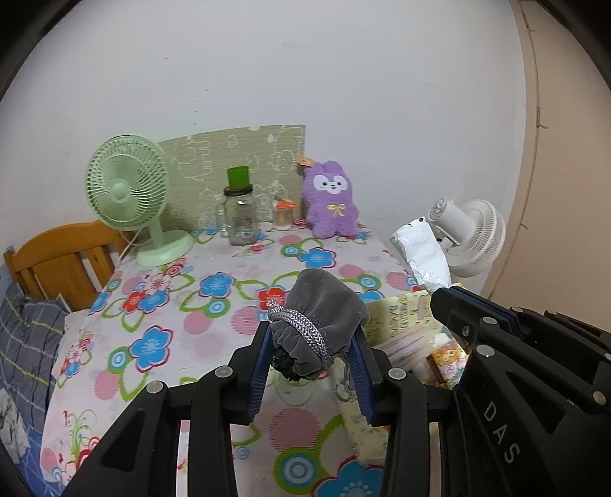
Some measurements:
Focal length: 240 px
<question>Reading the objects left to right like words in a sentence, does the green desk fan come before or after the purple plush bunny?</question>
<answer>before</answer>
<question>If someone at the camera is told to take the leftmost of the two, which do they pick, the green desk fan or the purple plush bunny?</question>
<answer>the green desk fan</answer>
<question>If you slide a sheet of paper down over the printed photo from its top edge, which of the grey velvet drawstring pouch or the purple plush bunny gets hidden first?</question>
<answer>the purple plush bunny</answer>
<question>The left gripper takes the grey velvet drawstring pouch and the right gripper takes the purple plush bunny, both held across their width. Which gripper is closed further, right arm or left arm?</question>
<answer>left arm</answer>
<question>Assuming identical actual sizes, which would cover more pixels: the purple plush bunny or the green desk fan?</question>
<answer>the green desk fan</answer>
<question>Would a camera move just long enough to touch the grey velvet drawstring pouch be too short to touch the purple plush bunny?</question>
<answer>yes</answer>
